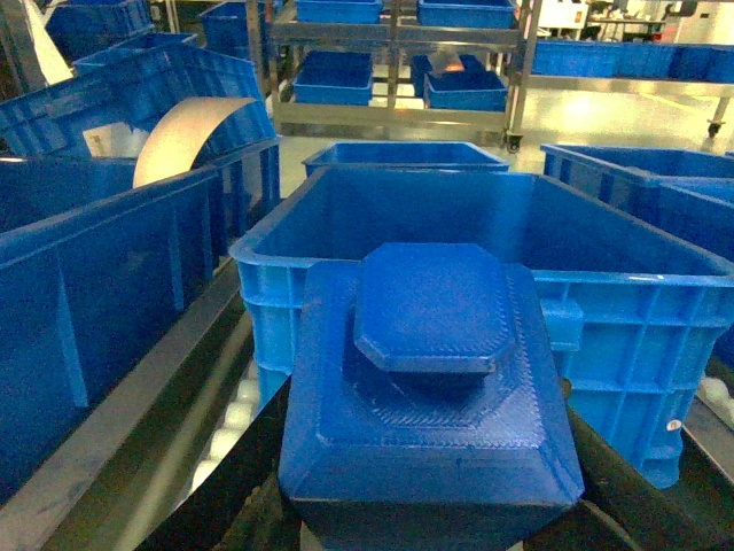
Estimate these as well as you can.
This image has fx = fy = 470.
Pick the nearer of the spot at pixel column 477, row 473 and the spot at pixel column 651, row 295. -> the spot at pixel column 477, row 473
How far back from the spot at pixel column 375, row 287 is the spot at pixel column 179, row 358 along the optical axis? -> 37.0 cm
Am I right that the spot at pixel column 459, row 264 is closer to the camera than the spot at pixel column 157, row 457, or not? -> yes
